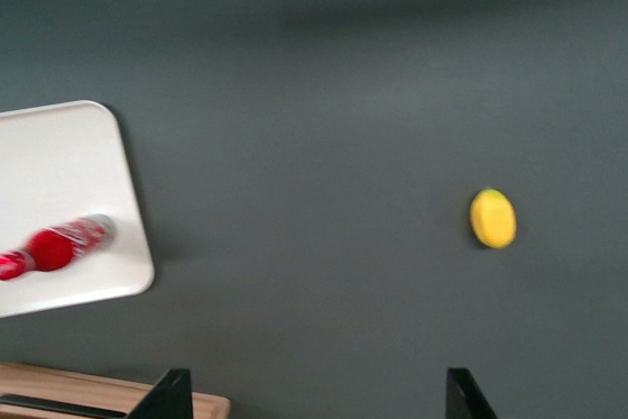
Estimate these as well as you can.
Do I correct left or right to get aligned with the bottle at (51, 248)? left
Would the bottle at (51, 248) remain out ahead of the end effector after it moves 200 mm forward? yes
